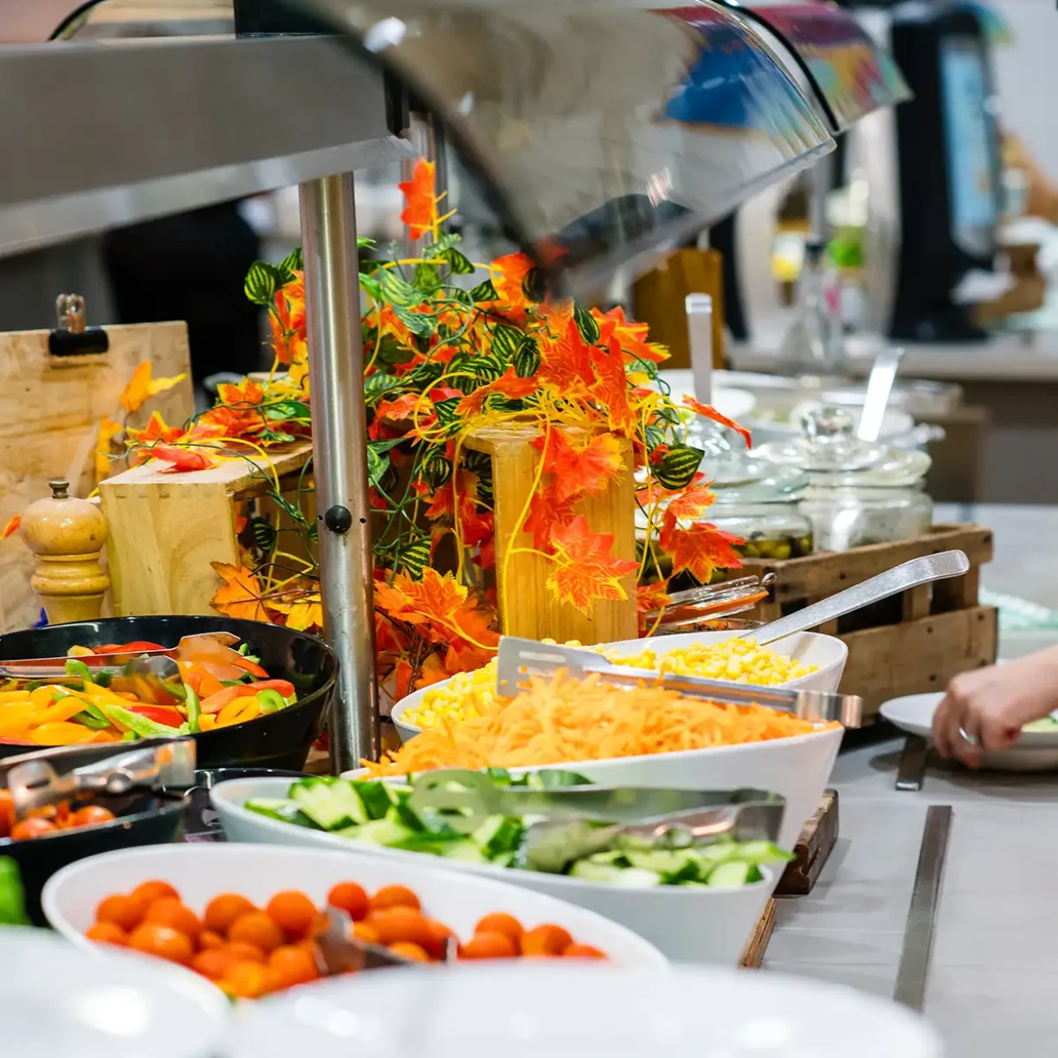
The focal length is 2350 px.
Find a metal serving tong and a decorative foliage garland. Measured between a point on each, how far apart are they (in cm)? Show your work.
Metal serving tong: pixel (596, 813), depth ≈ 150.1 cm
Decorative foliage garland: pixel (434, 466), depth ≈ 211.4 cm
Offset across the image ≈ 27.0 cm
Depth offset = 211.4 - 150.1 = 61.3 cm
Total distance = sqrt(offset across the image^2 + depth offset^2) = sqrt(27.0^2 + 61.3^2) = 67.0 cm
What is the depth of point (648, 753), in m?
1.59
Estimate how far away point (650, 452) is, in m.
2.10
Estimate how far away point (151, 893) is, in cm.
142.7
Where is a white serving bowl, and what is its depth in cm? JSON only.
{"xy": [627, 906], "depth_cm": 143.1}
